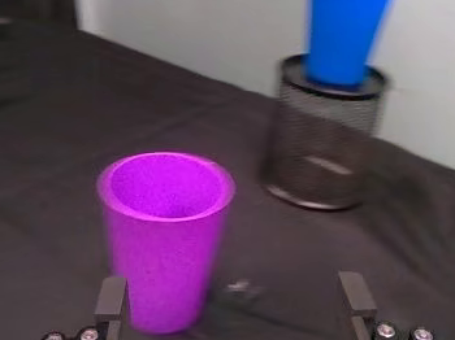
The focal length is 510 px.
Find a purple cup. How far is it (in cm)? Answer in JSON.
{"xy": [165, 200], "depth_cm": 29.3}
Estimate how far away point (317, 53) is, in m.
0.37
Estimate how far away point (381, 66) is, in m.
0.79
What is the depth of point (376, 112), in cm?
36.8
